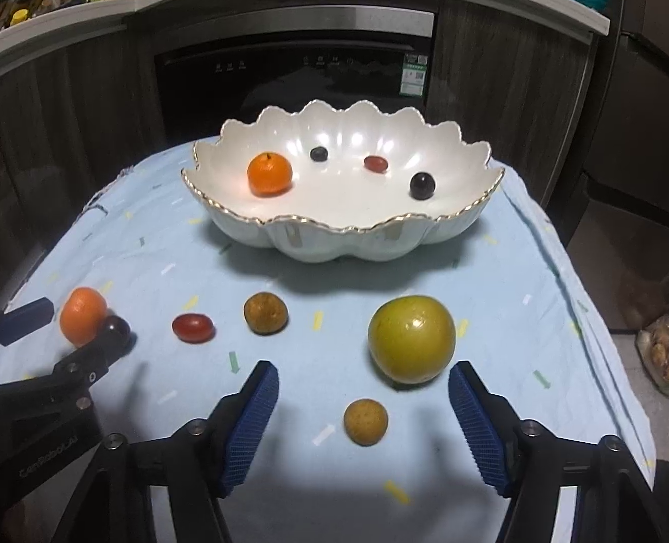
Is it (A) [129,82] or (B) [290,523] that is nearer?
(B) [290,523]

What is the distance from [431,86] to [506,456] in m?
0.593

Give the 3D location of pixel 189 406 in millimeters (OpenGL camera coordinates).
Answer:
(-85, -76, -154)

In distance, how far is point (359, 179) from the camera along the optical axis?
1.080 ft

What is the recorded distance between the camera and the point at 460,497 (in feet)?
0.373

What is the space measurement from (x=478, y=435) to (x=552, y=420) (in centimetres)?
10.7

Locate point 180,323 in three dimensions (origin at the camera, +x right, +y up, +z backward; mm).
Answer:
(-100, -33, -183)

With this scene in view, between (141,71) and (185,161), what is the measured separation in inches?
15.48

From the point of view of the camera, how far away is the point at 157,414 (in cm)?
14.8

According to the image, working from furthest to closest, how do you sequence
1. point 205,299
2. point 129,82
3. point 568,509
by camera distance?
point 129,82
point 205,299
point 568,509

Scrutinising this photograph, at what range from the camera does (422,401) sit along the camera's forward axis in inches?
6.16

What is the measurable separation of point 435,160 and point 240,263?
0.759 feet

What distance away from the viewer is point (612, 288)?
57.3cm

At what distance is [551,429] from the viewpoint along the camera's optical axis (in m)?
0.131

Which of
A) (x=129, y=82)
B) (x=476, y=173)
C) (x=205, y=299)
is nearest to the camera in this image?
(x=205, y=299)

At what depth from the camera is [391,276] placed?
0.229 m

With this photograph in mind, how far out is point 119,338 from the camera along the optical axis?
0.169 m

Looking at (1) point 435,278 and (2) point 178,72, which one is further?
(2) point 178,72

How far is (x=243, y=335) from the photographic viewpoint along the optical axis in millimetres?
192

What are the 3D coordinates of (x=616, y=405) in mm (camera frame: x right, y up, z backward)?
(185, -89, -128)

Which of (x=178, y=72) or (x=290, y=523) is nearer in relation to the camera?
(x=290, y=523)

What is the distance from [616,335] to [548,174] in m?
0.640

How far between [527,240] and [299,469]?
272 mm
